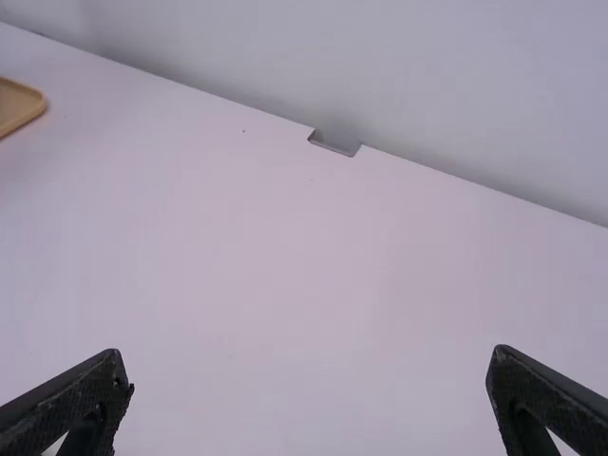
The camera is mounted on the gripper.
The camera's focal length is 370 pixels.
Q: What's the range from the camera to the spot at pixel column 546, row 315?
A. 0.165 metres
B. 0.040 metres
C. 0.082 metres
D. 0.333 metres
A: D.
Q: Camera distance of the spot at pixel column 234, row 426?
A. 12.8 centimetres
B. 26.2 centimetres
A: B.
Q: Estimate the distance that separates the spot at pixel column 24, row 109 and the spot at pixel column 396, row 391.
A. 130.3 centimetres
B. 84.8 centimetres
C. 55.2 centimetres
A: C.
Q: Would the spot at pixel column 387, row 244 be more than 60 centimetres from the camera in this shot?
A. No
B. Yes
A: A.
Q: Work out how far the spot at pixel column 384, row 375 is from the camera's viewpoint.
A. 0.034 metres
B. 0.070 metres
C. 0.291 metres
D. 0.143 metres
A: C.
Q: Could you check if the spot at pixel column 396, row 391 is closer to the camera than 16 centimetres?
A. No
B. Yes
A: A.
